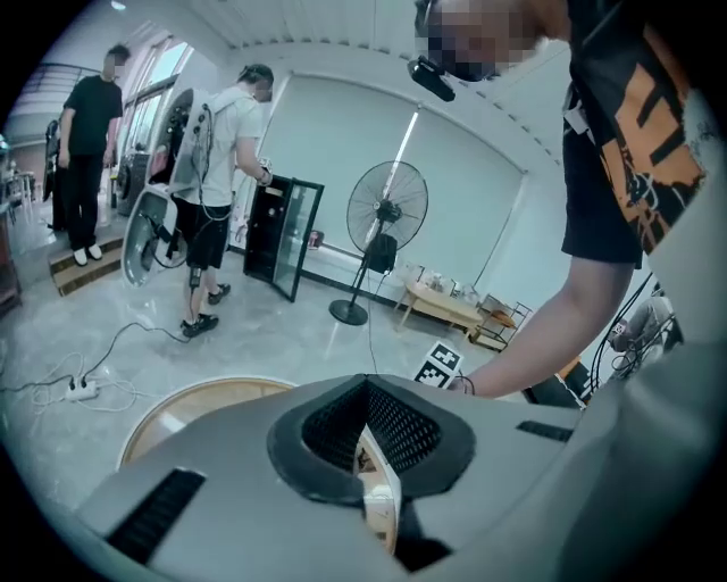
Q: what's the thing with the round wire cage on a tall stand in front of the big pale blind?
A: it's a standing fan.
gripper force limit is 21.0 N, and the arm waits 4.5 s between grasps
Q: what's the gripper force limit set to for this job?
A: the gripper force limit is 21.0 N.
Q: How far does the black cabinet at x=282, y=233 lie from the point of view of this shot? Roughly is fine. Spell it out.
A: One hundred forty-one centimetres.
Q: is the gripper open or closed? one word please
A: open
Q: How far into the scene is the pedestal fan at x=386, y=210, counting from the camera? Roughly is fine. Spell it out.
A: One hundred twenty-nine centimetres.
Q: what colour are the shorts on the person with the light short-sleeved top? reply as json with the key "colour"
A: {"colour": "black"}
